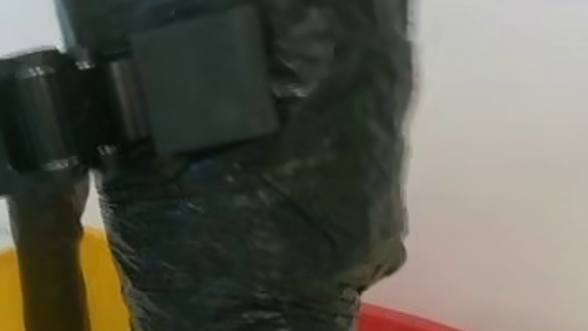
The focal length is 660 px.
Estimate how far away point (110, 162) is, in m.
0.100
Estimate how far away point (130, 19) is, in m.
0.091
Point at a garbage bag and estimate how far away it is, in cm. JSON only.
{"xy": [251, 247], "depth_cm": 10.0}
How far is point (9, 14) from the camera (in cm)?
59.5
